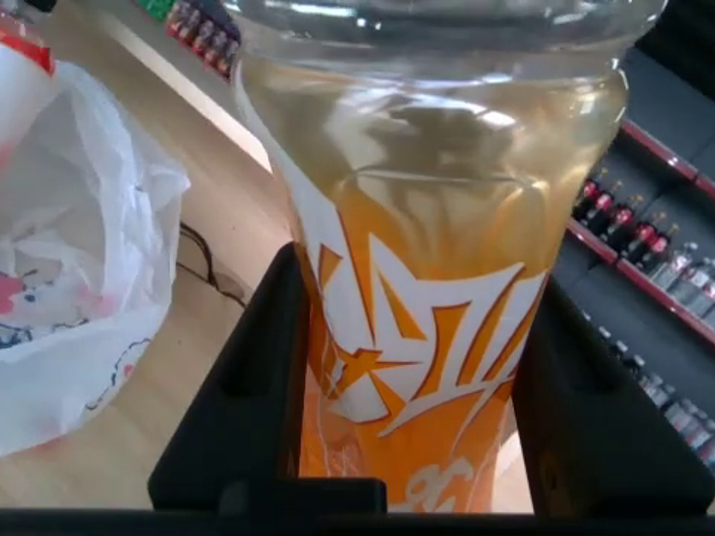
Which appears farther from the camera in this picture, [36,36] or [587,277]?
[587,277]

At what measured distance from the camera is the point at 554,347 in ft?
0.288

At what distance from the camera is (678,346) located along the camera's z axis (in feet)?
6.474

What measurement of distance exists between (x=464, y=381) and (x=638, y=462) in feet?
0.103

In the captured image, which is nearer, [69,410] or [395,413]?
[395,413]

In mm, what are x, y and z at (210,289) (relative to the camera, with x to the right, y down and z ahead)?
(-162, 25, 551)

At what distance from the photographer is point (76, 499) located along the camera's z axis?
28.4cm

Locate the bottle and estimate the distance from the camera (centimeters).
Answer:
(429,298), 8.0 centimeters

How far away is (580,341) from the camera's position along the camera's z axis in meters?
0.088

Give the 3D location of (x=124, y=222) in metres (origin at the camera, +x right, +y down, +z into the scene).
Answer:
(-0.177, -0.034, 0.379)

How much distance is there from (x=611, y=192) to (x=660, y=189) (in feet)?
0.584

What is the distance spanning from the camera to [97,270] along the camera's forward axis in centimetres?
42.9

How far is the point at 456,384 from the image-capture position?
9.1cm

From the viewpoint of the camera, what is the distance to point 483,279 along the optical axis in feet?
0.258

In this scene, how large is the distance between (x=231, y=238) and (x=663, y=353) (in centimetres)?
202.7

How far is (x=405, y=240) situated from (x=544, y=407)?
0.038 metres

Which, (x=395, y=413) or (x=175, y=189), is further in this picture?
(x=175, y=189)

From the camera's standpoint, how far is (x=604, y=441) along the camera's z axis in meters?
0.070
